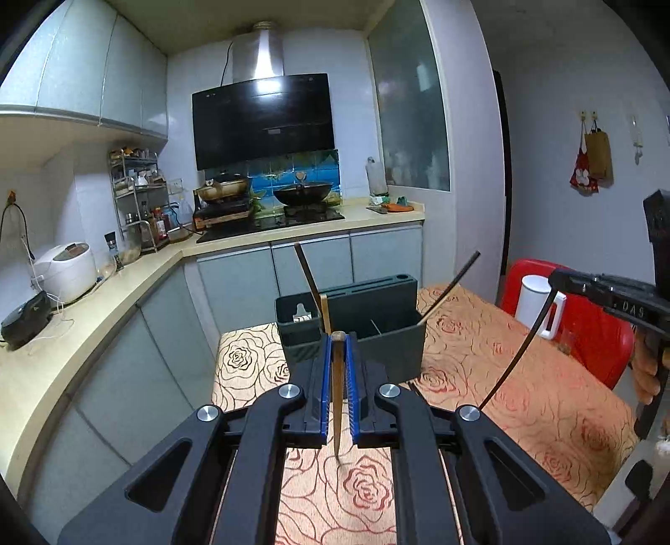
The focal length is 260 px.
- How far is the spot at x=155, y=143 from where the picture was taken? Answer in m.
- 1.159 meters
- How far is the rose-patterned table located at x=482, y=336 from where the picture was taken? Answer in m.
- 0.472 meters
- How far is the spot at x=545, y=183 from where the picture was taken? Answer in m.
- 1.469 meters
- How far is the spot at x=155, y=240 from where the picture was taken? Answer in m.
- 1.126 meters
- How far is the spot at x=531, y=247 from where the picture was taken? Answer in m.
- 1.809 meters
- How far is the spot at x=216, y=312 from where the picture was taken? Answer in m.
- 1.200 meters
